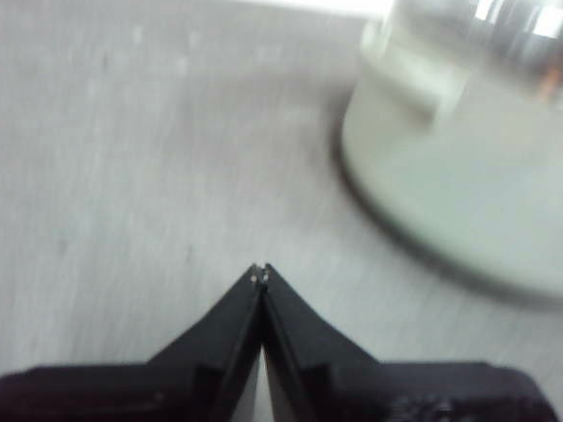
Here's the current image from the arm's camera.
How far am I from the pot at (458,181), measured at the fingertips? Roughly 6.6 inches.
